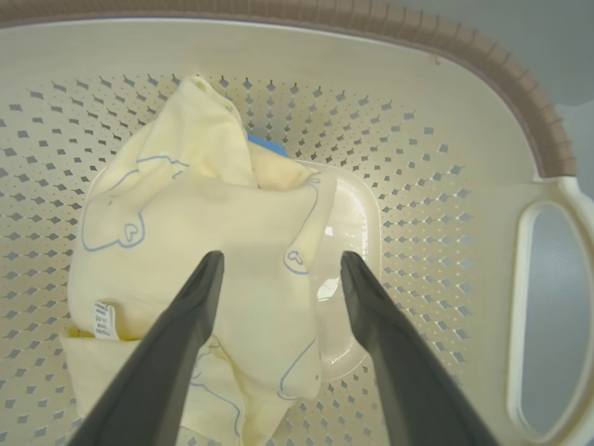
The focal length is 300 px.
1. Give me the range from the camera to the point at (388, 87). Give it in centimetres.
I'd estimate 14.4 centimetres.
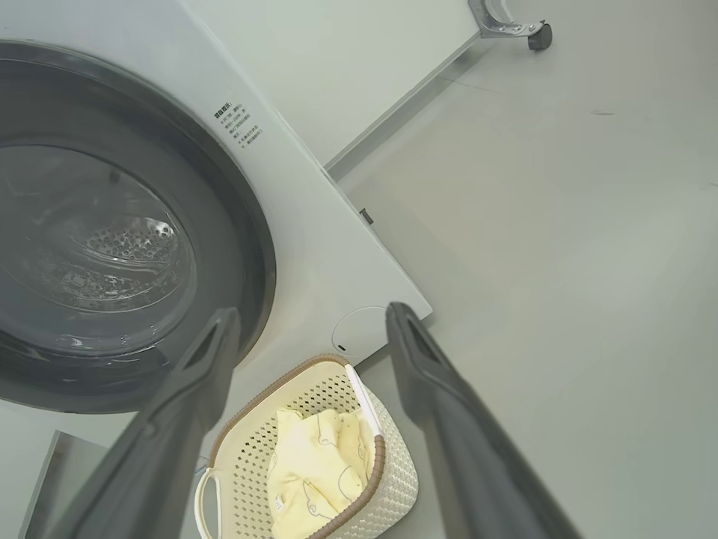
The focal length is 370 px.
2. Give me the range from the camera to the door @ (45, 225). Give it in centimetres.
I'd estimate 40.0 centimetres.
